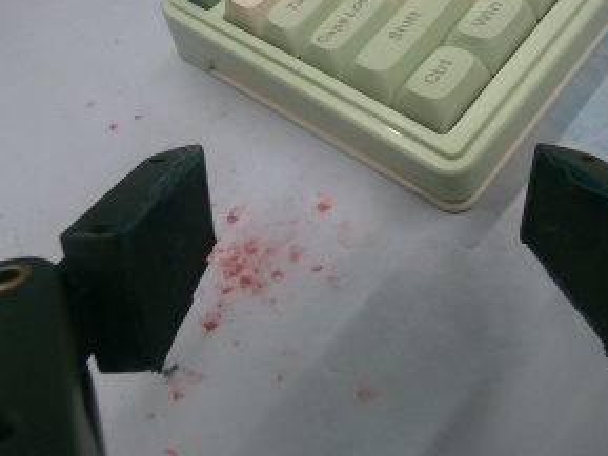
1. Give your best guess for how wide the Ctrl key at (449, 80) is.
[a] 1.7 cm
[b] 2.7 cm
a
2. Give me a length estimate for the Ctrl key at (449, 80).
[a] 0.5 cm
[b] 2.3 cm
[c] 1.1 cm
b
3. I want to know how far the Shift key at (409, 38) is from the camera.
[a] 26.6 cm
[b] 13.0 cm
b
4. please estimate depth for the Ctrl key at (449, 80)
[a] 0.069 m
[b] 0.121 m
b
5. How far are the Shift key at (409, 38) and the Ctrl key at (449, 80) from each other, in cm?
2.0 cm
